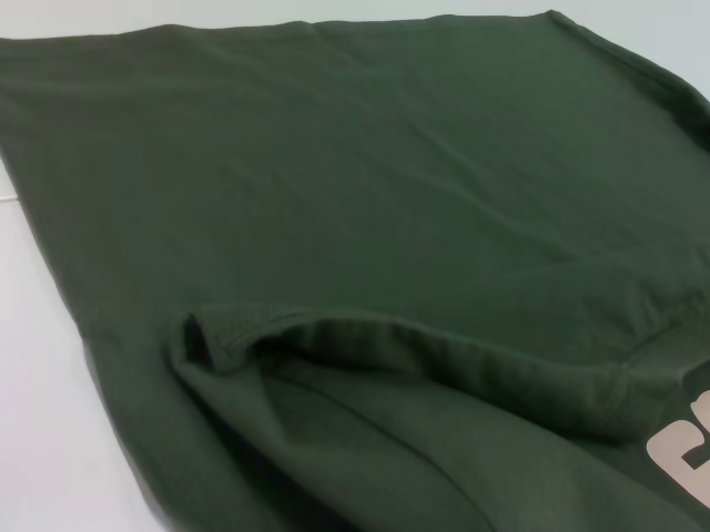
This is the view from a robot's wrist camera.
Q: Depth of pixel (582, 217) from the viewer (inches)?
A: Roughly 15.3 in.
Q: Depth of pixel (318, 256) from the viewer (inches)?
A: Roughly 12.3 in.
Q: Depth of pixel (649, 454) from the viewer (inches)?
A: Roughly 10.5 in.
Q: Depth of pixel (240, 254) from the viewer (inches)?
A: Roughly 11.8 in.
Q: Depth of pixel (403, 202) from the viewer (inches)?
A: Roughly 14.2 in.
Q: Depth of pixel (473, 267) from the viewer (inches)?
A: Roughly 13.1 in.
